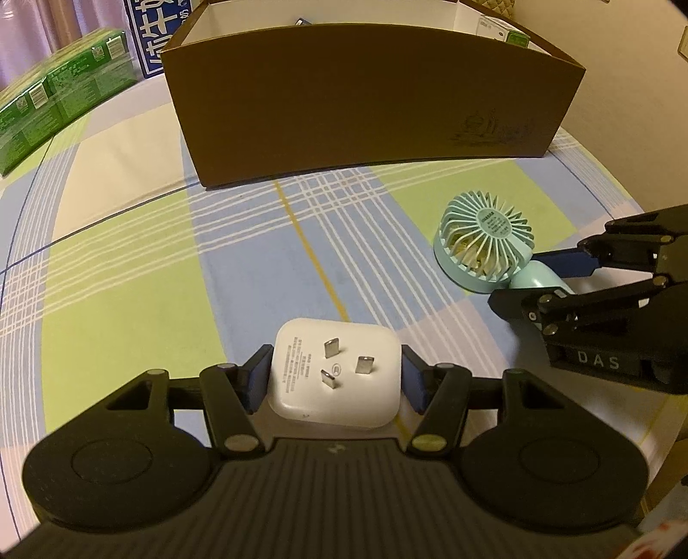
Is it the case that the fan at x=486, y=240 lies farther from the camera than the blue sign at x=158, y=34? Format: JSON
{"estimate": false}

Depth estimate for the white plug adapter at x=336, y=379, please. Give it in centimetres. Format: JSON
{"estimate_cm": 12.9}

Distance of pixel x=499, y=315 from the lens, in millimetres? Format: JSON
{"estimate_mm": 179}

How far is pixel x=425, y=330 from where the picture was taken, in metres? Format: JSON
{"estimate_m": 0.178}

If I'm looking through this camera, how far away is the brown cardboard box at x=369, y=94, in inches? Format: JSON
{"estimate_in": 7.6}

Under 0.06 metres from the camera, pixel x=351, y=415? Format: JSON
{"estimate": false}

